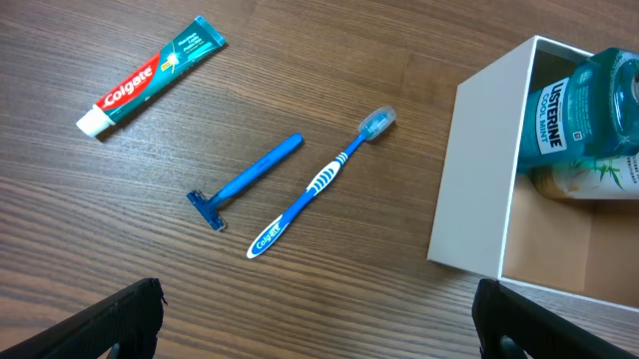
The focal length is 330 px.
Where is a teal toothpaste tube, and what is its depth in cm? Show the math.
Pixel: (198, 41)
Edge pixels: (87, 135), (214, 28)
Apparent span = √((214 − 87)² + (135 − 28)²) = 166 px
Physical span ≈ 14.3 cm
Depth = focal length × physical span / apparent span = 330 × 14.3 / 166 = 28.4 cm
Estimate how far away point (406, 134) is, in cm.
32.6
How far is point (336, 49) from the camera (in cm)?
32.3
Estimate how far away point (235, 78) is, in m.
0.303
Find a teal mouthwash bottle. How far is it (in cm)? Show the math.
Pixel: (582, 111)
Edge pixels: (578, 64), (578, 160)
Apparent span = 160 − 64 = 96 px
Physical span ≈ 6.5 cm
Depth = focal length × physical span / apparent span = 330 × 6.5 / 96 = 22.3 cm
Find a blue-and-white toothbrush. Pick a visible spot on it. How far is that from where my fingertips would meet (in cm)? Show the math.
Where the fingertips would meet: at (316, 295), depth ≈ 9.5 cm
Blue-and-white toothbrush: at (380, 119), depth ≈ 30.2 cm
Forward = object depth − fingertip depth = 30.2 − 9.5 = 20.7 cm
Right of the fingertips ≈ 5.8 cm
Down from the fingertips ≈ -9.1 cm
Total distance = √(forward² + right² + down²) = √(20.7² + 5.8² + (-9.1)²) = 23.3 cm
